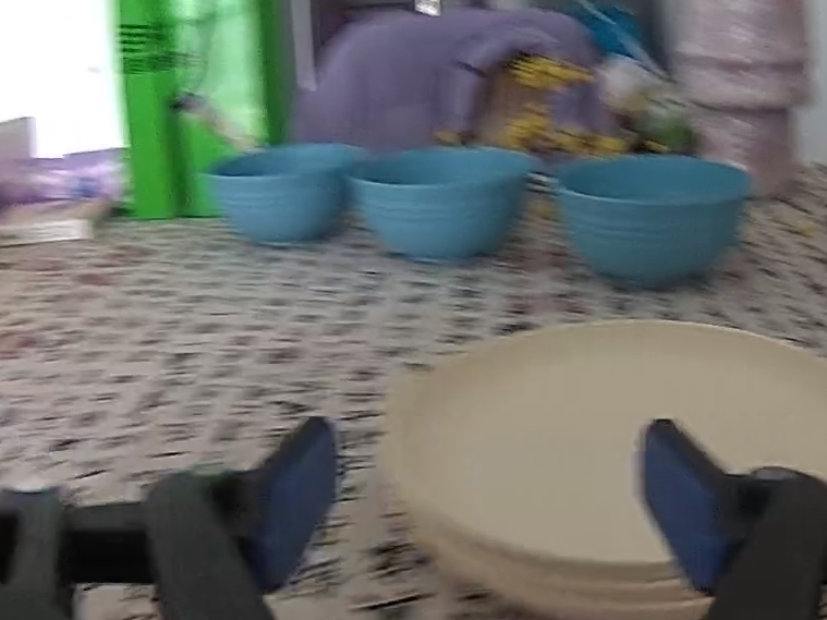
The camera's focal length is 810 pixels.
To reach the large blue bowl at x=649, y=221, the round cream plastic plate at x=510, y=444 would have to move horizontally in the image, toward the right.
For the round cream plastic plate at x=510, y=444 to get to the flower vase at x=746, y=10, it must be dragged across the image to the right.
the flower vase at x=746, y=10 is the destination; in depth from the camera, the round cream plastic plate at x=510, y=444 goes farther
